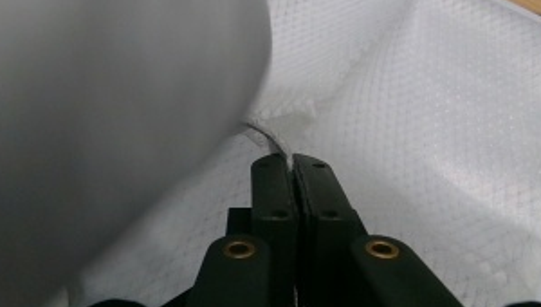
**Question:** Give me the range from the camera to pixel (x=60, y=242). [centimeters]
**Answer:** Approx. 18.7 cm.

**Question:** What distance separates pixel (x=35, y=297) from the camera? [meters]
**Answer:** Approx. 0.184 m.

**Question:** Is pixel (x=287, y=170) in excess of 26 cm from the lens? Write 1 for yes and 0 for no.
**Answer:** 0

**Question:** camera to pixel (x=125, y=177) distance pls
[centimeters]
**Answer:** Approx. 19.7 cm.

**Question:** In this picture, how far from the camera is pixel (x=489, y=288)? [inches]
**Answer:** Approx. 7.7 in.

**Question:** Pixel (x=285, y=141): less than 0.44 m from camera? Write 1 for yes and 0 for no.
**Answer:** 1

